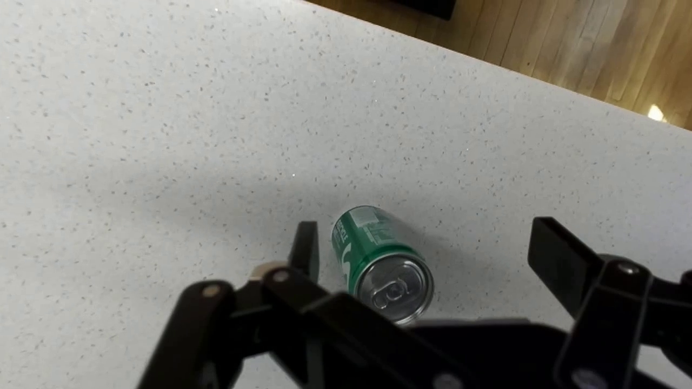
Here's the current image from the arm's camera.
Q1. Let me know the depth of the spot at pixel x=295, y=89.
A1. 30.2 cm.

Q2. Let me know the depth of the spot at pixel x=561, y=268.
A2. 13.8 cm.

Q3. Let me know the depth of the spot at pixel x=54, y=69.
A3. 27.2 cm.

Q4. Let me know the depth of the spot at pixel x=331, y=123.
A4. 31.4 cm.

Q5. Let me know the depth of the spot at pixel x=663, y=248.
A5. 40.6 cm.

